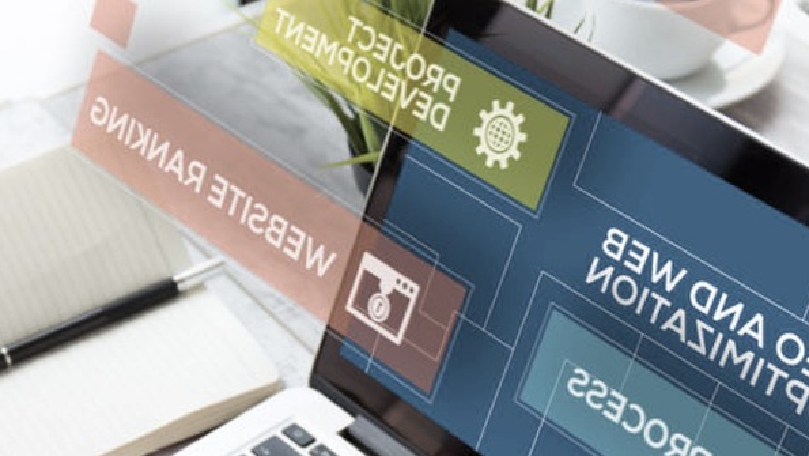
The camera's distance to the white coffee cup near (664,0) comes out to 1.50 meters.
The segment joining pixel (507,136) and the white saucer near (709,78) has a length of 0.32 meters.
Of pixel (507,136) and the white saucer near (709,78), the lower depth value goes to pixel (507,136).
